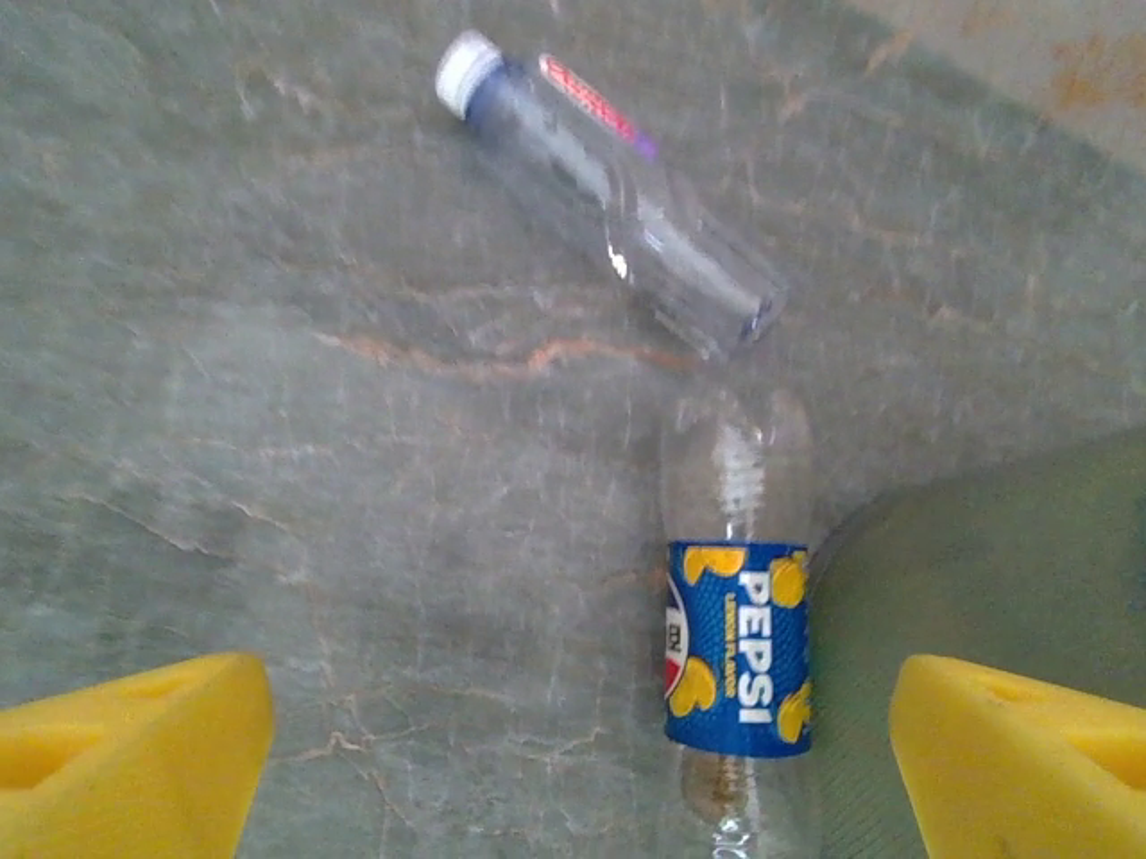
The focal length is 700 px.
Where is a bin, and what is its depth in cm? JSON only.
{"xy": [976, 537], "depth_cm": 23.7}
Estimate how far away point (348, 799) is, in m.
0.274
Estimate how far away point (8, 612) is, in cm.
26.3
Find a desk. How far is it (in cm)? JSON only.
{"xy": [269, 450], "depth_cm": 29.2}
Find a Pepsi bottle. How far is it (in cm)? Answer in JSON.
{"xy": [738, 646], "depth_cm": 25.7}
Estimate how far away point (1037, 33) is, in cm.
37.4
